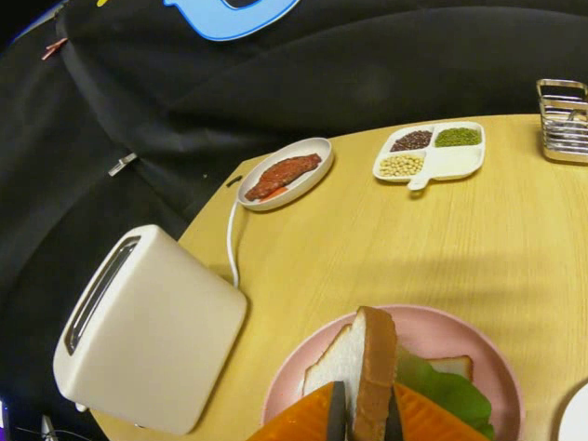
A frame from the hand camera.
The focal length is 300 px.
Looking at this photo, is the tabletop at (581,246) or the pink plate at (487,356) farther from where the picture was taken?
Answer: The tabletop.
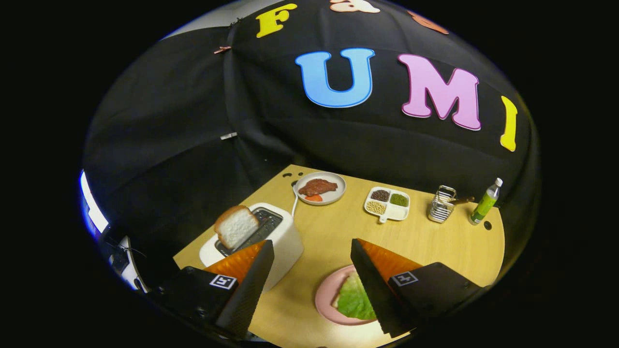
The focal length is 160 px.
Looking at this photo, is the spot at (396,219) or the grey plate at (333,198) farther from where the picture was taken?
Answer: The grey plate at (333,198).
